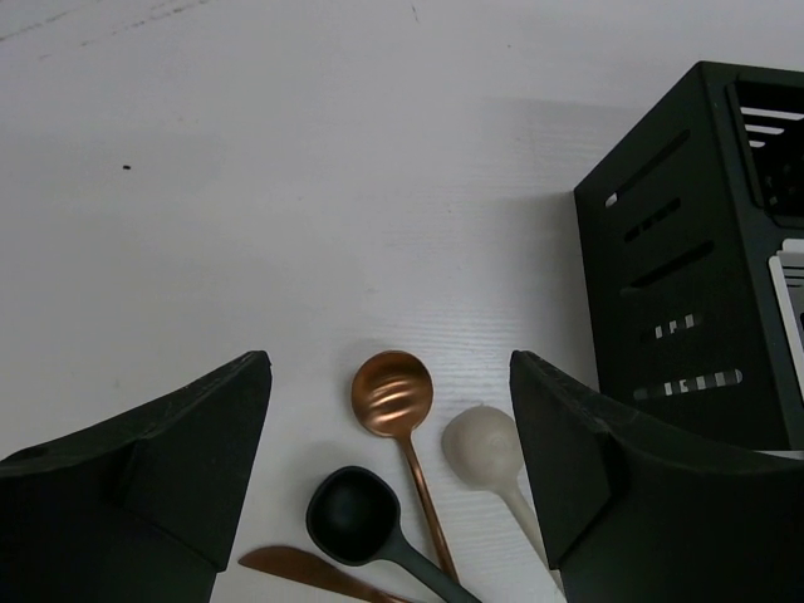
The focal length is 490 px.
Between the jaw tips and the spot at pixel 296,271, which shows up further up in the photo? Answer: the spot at pixel 296,271
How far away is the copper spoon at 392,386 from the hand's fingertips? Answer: 13.1 cm
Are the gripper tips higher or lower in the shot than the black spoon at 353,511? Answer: higher
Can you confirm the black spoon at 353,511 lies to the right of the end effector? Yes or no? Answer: no
